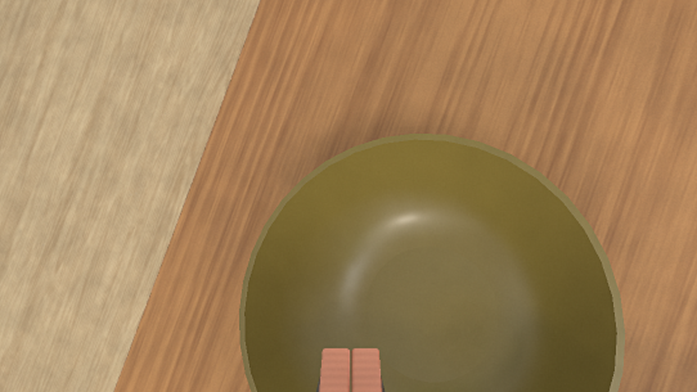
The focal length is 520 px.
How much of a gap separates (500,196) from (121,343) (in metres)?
1.071

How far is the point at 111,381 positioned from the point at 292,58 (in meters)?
1.024

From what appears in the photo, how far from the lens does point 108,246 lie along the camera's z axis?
115.8 cm

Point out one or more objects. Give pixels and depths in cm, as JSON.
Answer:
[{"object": "bowl", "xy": [436, 292], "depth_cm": 28.0}]

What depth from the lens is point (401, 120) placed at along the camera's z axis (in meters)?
0.304

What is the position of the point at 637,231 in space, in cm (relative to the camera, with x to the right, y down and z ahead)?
(14.4, 1.8, 25.9)

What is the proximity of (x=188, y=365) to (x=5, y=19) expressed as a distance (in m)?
1.396

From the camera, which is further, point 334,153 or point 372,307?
point 334,153

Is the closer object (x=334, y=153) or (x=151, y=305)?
(x=334, y=153)

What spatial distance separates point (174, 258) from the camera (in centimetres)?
33.7

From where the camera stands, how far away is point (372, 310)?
289 mm

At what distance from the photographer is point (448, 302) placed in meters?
0.278

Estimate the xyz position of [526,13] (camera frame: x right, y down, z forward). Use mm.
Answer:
(99, -101, 291)

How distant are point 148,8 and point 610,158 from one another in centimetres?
119.2

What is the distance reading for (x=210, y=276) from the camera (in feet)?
1.073

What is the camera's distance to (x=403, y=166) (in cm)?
26.2

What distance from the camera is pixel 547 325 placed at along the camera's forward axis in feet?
0.823
